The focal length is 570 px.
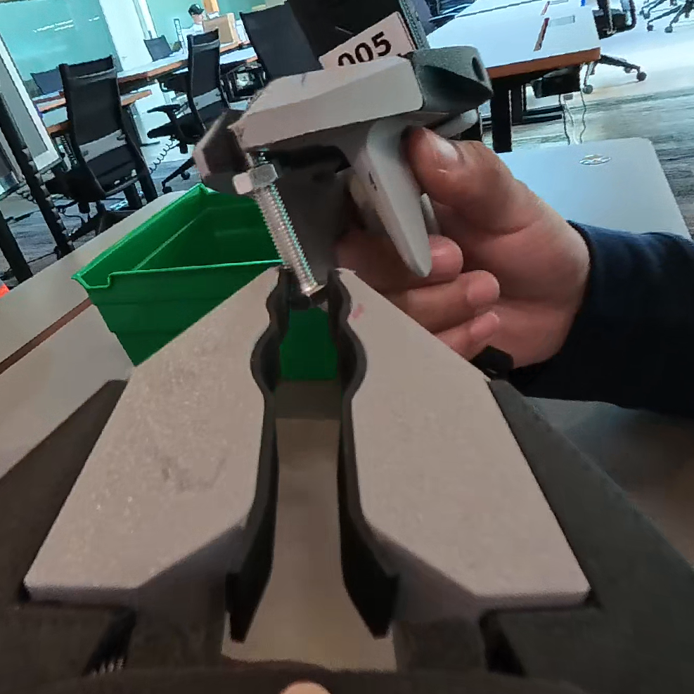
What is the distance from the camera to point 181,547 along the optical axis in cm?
6.8

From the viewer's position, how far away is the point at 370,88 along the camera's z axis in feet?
0.446

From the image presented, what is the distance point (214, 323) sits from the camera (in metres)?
0.108

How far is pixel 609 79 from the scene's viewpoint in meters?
4.218

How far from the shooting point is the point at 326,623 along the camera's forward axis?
0.836 ft

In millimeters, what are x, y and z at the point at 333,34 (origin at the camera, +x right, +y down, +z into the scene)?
(-7, -135, 237)

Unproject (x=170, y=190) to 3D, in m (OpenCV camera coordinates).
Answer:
(-1.304, -1.159, 4.001)

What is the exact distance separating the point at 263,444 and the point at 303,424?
29.4 centimetres

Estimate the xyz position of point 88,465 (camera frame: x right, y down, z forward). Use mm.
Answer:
(-36, 16, 78)

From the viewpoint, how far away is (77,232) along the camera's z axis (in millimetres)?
3275

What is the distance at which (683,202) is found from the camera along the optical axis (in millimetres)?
2321

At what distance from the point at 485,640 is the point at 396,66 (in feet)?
0.433

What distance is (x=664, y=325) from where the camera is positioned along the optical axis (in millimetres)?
269

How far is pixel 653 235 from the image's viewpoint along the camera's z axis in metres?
0.276
